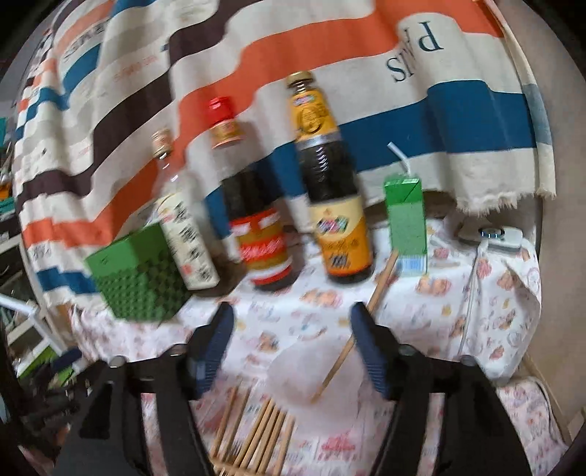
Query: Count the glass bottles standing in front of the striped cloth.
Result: Three bottles
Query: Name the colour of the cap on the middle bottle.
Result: The cap on the middle bottle is red.
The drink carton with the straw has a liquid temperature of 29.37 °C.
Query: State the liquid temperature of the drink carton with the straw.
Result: The liquid temperature of the drink carton is 29.37 °C.
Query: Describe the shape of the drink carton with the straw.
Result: The drink carton is a tall, upright rectangular box.
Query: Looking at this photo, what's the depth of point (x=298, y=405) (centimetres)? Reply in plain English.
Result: That's 16.7cm.
